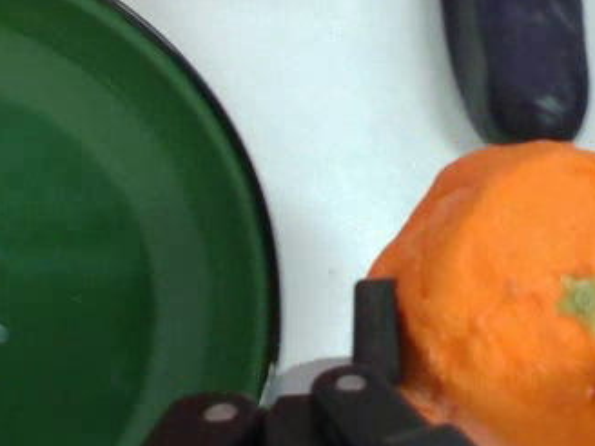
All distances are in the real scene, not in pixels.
[INFO] est. distance the point at (x=46, y=426) to the point at (x=521, y=6): 189 mm
[INFO] sensor-to-point at (x=46, y=426) distance: 325 mm
[INFO] the point at (x=358, y=116) range from camera: 354 mm
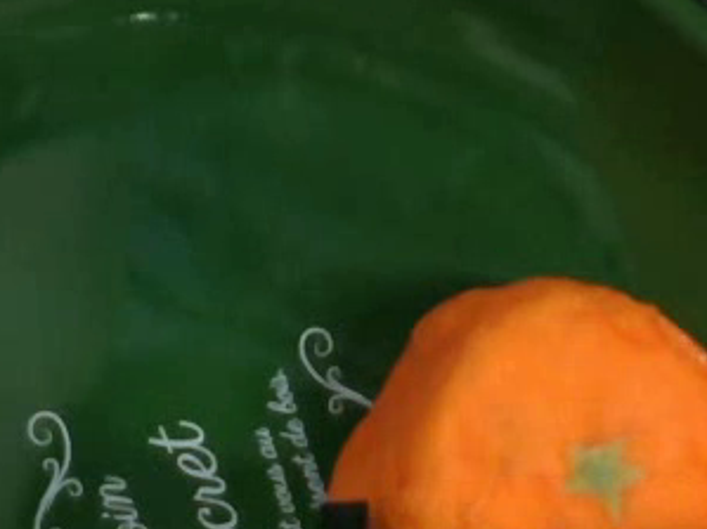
[INFO] est. distance the point at (x=374, y=409) to the point at (x=50, y=414): 50 mm
[INFO] sensor-to-point at (x=374, y=409) distance: 199 mm
[INFO] the point at (x=443, y=93) range from camera: 226 mm
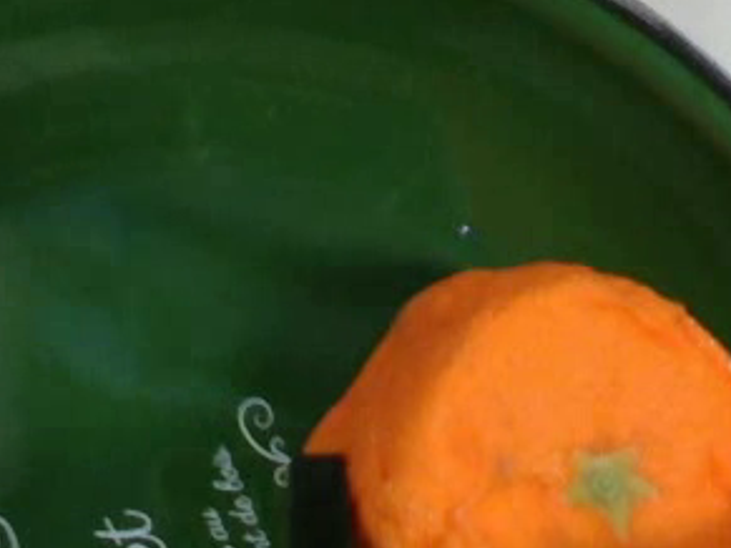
[INFO] est. distance the point at (x=478, y=370) to the point at (x=405, y=446): 13 mm
[INFO] sensor-to-point at (x=478, y=370) distance: 179 mm
[INFO] the point at (x=518, y=240) range from camera: 226 mm
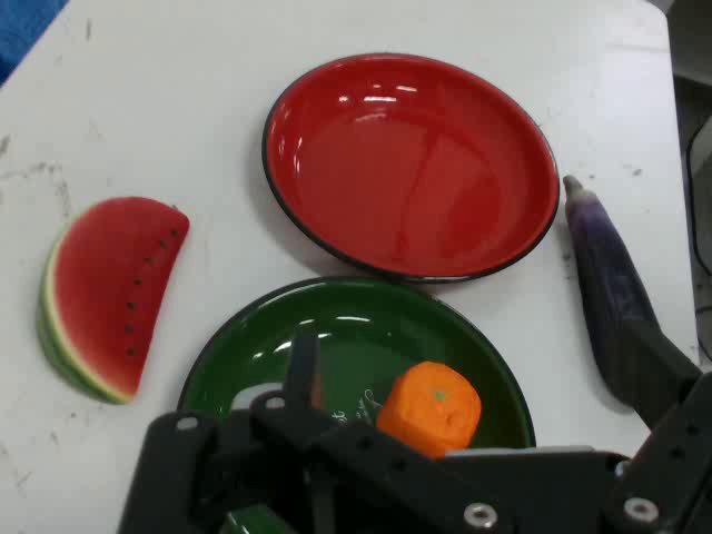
[INFO] est. distance the point at (x=323, y=239) to the point at (x=592, y=278): 205 mm
[INFO] sensor-to-point at (x=592, y=278) distance: 507 mm
[INFO] the point at (x=614, y=445) range from camera: 456 mm
